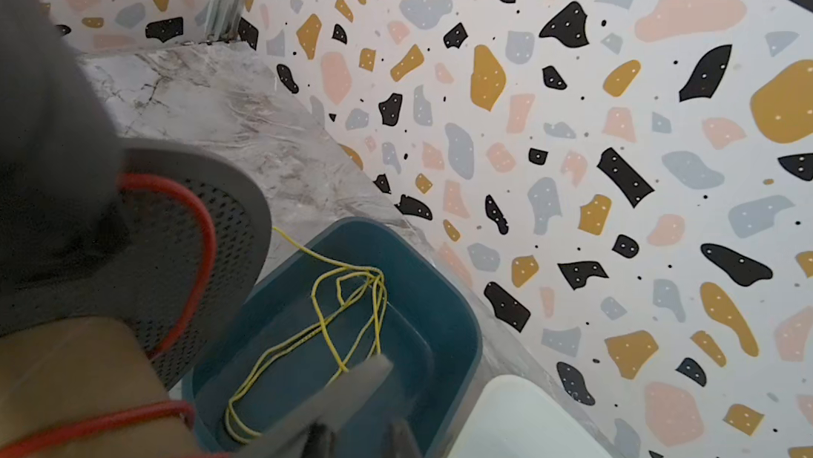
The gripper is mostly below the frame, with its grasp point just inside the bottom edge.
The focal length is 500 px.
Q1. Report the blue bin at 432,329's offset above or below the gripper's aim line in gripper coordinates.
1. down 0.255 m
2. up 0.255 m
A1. 1

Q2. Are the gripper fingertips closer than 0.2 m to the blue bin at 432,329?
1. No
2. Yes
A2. 1

